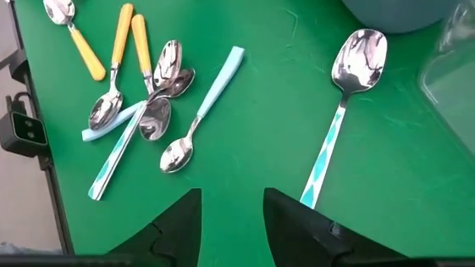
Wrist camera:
Would it be wrong to say the teal-and-white patterned handle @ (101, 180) is in the left half of the picture?
Answer:
no
Which way, right or left, should a helper shove the teal-and-white patterned handle, as seen by the camera, so the gap between it and the gripper shrinks?
Answer:
right
